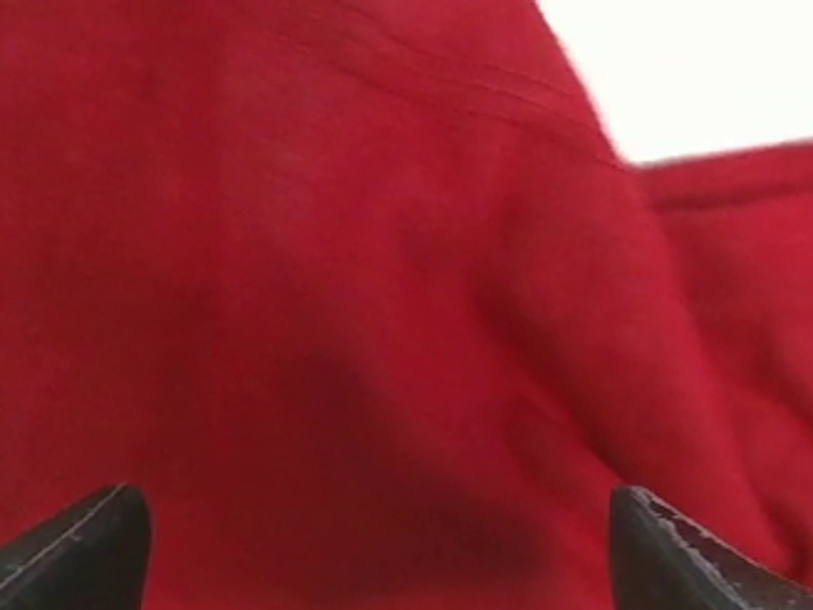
Projected onto the approach axis, the distance from the fingertips to the red cloth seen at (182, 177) comes to 3.7 cm.
Relative to the gripper, the red cloth is on the left.
